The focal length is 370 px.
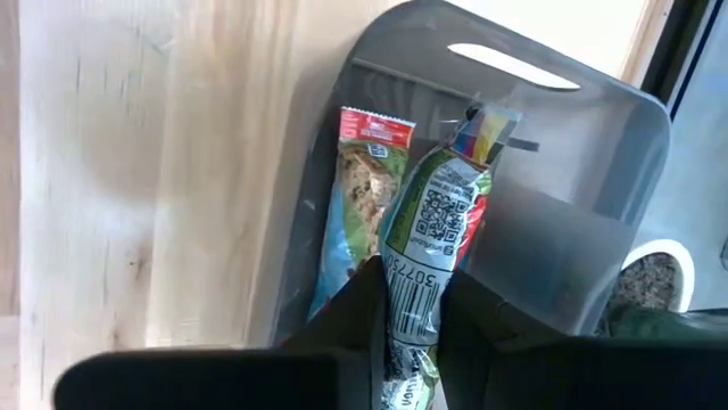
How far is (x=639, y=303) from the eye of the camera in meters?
0.190

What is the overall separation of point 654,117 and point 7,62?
23.2 centimetres

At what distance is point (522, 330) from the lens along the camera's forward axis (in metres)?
0.062

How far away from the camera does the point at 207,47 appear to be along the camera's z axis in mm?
144

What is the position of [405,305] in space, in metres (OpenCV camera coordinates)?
(0.008, 0.023, 0.084)

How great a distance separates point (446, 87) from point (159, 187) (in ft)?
0.469

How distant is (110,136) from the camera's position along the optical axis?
0.461ft

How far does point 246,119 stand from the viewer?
0.517 ft

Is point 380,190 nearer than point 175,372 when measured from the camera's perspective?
No

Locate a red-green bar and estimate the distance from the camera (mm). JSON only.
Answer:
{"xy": [362, 181], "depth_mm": 151}

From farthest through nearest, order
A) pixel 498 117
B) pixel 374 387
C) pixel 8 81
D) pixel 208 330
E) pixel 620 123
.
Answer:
pixel 208 330 > pixel 620 123 > pixel 8 81 > pixel 498 117 > pixel 374 387

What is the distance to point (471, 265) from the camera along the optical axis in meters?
0.225

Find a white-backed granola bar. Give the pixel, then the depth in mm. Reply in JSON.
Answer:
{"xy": [427, 246], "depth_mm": 83}

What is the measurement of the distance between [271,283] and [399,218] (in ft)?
0.388

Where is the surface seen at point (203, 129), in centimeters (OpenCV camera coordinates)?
(-6.9, -3.2, 15.2)

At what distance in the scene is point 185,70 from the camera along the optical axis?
0.144 m

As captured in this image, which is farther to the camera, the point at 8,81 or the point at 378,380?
the point at 8,81

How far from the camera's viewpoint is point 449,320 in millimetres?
78

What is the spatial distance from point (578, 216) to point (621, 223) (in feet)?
0.067
